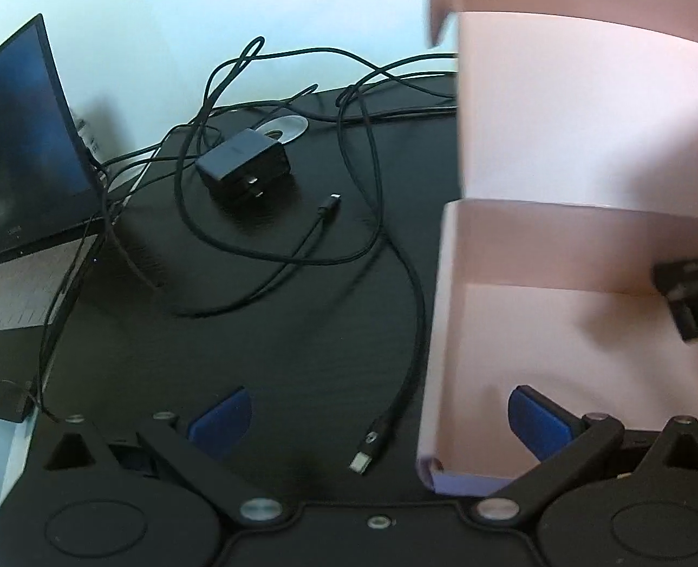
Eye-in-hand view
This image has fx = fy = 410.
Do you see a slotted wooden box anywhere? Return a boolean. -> false
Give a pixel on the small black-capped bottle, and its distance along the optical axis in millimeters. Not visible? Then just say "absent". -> absent
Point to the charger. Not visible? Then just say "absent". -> column 246, row 162
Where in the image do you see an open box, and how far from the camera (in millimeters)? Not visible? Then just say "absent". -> column 568, row 331, 179 mm
